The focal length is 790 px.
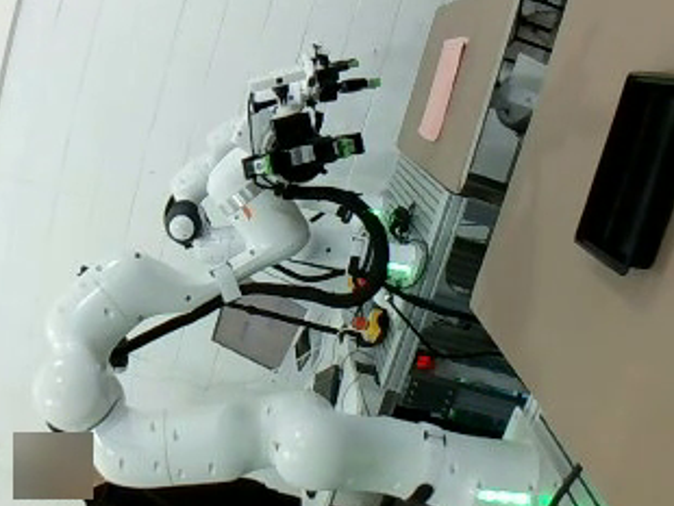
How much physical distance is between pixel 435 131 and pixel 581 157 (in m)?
1.571

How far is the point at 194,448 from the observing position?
0.988 meters

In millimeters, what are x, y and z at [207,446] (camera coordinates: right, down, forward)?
(-171, 254, 991)

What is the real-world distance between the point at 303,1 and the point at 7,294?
197.7 centimetres

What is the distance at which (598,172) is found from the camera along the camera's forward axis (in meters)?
0.779

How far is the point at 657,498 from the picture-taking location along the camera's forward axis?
0.555 metres

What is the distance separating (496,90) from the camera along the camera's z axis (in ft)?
6.613

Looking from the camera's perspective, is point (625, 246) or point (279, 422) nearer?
point (625, 246)

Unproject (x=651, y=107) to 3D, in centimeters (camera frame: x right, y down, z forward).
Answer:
(31.9, -15.2, 73.9)

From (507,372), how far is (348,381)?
1.891ft

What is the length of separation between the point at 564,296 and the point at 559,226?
10.3 centimetres

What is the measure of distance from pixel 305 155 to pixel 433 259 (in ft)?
3.822

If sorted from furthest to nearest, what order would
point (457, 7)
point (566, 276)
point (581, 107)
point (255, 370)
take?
point (255, 370)
point (457, 7)
point (581, 107)
point (566, 276)

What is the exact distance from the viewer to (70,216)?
3.501 metres

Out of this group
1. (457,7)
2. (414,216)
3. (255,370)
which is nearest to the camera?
(414,216)

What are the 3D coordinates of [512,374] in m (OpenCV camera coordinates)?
(0.599, 0.410, 2.583)

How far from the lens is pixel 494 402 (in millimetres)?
2355

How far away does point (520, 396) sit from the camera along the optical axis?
239.8 cm

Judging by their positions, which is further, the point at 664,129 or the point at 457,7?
the point at 457,7

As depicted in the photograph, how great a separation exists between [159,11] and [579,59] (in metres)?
2.777

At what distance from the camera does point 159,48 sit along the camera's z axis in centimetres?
341.2

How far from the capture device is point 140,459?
97.7cm

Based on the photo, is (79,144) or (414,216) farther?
(79,144)
